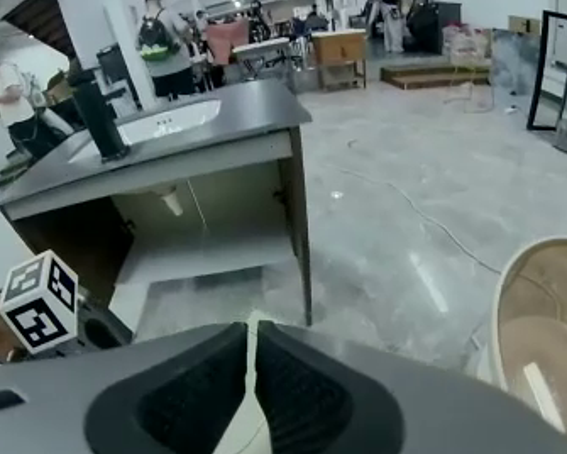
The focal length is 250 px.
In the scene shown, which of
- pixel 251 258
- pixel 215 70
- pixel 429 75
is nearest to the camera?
pixel 251 258

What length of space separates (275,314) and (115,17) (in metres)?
3.98

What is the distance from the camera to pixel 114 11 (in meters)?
2.25

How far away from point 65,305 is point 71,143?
2.553 ft

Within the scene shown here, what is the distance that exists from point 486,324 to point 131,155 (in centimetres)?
122.7

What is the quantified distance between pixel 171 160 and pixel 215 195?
610 millimetres

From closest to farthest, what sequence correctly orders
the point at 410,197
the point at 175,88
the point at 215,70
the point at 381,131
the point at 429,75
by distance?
the point at 410,197
the point at 381,131
the point at 175,88
the point at 429,75
the point at 215,70

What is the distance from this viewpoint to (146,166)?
0.46 m

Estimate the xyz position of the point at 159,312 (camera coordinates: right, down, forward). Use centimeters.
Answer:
(-55.1, 39.8, 106.8)

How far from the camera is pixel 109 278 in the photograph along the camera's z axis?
909 mm

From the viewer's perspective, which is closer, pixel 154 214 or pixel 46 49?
pixel 154 214

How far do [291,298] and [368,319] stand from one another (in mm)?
307

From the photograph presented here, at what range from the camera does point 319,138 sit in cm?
216.9

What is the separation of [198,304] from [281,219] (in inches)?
20.52

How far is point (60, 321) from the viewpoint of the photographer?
0.20m

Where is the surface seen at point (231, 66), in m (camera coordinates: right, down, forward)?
(-0.771, -2.432, 3.412)

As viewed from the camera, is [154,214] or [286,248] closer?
[286,248]

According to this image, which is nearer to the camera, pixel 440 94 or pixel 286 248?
pixel 286 248

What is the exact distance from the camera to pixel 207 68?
311.5 cm

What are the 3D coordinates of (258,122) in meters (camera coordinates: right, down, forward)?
(-0.046, -0.194, 0.453)

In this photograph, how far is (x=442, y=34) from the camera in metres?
3.14

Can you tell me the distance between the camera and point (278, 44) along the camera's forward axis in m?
2.74

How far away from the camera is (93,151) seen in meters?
0.57
